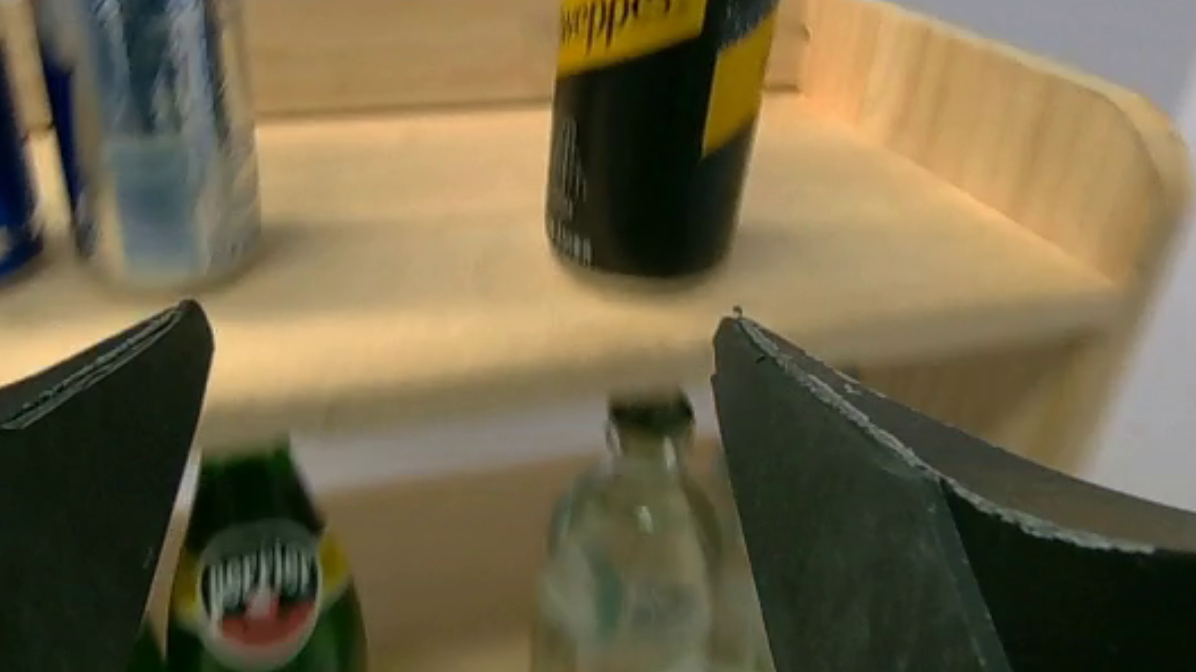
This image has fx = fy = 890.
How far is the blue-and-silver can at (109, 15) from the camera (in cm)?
20.9
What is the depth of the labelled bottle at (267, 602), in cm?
29.2
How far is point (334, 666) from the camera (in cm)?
29.7
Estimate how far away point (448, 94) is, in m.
0.391
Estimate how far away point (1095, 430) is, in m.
0.305
